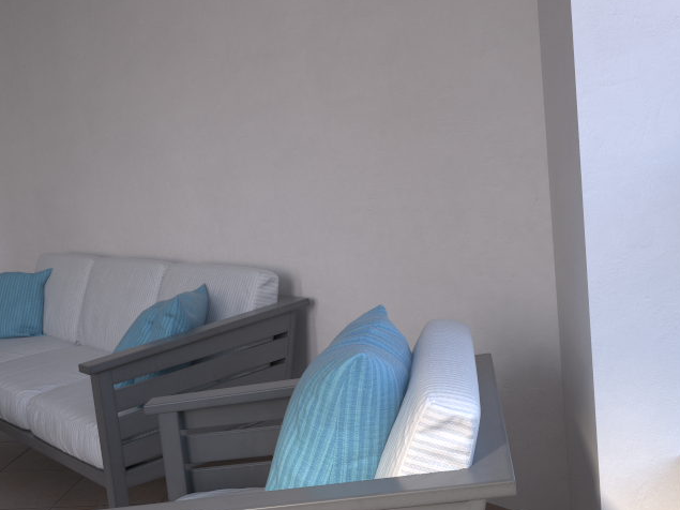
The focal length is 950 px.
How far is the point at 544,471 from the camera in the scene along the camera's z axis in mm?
2521

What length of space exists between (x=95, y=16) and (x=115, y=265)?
112 cm

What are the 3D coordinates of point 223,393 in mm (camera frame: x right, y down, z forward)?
(-270, 321, 2177)

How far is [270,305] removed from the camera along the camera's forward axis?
3128 millimetres

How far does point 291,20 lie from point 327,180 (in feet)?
1.72

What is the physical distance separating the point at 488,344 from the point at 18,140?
3.43 metres

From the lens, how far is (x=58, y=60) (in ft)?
14.9

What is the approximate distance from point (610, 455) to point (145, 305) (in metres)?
2.22

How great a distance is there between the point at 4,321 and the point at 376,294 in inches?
85.2

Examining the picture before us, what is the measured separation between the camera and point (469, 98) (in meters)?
2.53

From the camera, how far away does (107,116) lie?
13.8 feet

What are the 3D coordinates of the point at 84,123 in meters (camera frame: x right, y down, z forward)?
(-1.20, -0.62, 4.43)

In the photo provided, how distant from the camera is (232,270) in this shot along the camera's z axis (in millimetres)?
3233

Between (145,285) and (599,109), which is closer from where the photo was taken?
(599,109)

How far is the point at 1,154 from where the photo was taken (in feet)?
17.6

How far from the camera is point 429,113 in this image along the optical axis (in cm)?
265

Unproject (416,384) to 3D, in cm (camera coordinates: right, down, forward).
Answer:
(12, 21, 155)

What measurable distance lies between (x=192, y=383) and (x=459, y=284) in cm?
89

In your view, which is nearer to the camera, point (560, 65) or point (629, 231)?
point (629, 231)

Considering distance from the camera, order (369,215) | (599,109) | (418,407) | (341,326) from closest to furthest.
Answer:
1. (418,407)
2. (599,109)
3. (369,215)
4. (341,326)

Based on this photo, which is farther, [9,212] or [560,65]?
[9,212]

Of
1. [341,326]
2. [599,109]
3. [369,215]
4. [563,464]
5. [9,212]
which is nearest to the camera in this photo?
[599,109]

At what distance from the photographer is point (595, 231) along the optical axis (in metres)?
1.80
